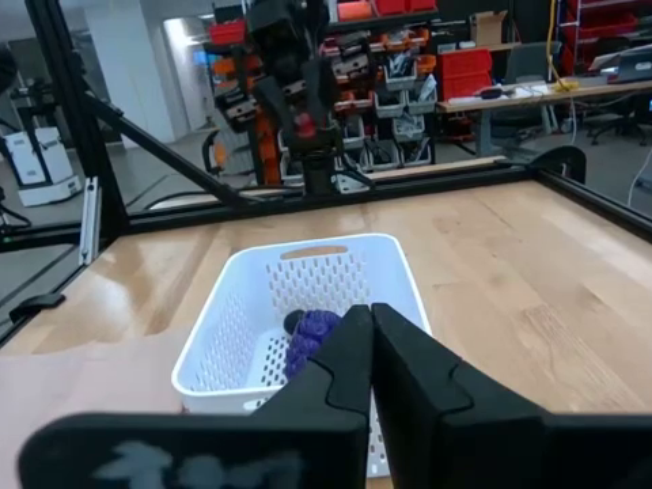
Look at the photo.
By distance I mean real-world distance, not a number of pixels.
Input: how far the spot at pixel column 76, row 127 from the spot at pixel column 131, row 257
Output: 25.4 cm
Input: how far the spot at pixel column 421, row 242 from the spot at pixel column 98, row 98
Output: 60.5 cm
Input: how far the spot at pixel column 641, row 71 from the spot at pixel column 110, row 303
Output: 327.8 cm
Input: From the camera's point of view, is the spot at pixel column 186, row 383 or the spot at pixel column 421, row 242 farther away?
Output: the spot at pixel column 421, row 242
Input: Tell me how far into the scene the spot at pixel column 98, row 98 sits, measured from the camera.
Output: 75.6 cm
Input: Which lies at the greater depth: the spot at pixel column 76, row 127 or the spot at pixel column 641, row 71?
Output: the spot at pixel column 641, row 71
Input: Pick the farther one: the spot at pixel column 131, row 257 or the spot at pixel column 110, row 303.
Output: the spot at pixel column 131, row 257
